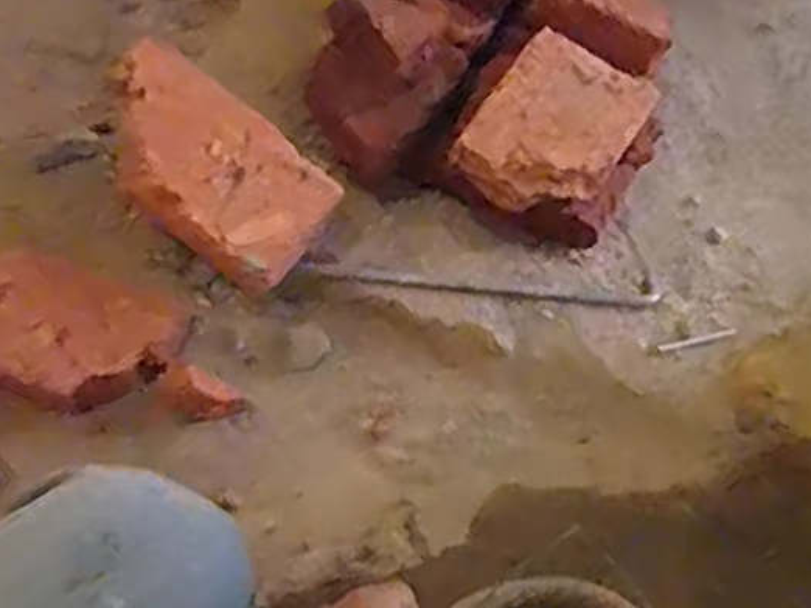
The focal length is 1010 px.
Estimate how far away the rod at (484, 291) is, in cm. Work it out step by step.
Edges: (304, 273), (659, 302)
True span ≈ 28.0 cm
Span in the image = √((659 − 304)² + (302 − 273)²) = 356 px
Depth = focal length × true span / span in the image = 1010 × 28.0 / 356 = 79.4 cm
